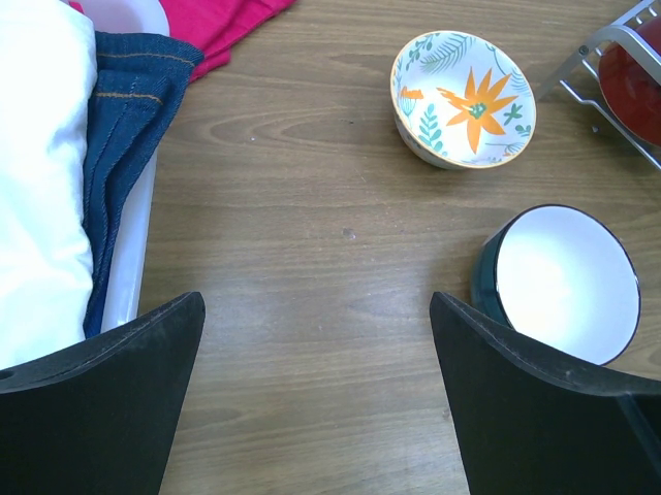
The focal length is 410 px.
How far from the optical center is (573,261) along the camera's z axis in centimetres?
30.3

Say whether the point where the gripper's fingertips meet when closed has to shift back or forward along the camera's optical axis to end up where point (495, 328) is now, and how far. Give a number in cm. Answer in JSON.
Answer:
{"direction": "back", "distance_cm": 4.3}

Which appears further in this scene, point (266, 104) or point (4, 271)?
point (266, 104)

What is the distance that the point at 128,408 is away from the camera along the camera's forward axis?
0.318 ft

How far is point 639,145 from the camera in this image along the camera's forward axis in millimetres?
353

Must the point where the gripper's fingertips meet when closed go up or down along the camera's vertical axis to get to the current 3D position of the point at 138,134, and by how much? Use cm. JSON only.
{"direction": "up", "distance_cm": 7.3}

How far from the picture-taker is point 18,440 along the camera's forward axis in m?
0.064

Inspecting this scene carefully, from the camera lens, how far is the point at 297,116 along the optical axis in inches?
13.28

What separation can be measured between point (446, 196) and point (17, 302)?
29.6 centimetres

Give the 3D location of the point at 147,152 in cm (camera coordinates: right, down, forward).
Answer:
(-8.6, -4.6, 18.6)

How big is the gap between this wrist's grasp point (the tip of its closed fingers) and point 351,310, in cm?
15.6

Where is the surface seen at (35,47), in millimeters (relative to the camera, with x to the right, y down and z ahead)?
(-138, -95, 185)

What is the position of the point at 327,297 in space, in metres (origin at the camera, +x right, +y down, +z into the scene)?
(-0.004, 0.034, 0.302)

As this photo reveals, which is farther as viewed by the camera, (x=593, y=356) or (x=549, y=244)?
(x=549, y=244)

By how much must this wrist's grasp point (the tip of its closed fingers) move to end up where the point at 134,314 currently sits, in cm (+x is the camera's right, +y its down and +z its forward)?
(-8.2, 0.9, 3.0)

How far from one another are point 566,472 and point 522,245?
10.27 inches

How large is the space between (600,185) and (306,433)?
13.58 inches

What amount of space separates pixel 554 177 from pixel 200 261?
318mm

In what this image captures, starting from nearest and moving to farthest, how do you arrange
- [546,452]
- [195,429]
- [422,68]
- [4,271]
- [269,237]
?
[546,452]
[4,271]
[195,429]
[269,237]
[422,68]

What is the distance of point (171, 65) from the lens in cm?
19.6

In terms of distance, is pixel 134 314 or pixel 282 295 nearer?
pixel 134 314

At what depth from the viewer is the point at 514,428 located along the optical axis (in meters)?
0.083

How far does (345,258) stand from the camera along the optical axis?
1.025ft

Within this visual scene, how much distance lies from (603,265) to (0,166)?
1.186ft

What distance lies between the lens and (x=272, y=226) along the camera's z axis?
0.308 metres

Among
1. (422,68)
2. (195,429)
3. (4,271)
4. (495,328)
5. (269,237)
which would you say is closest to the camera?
(495,328)

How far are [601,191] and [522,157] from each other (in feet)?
0.277
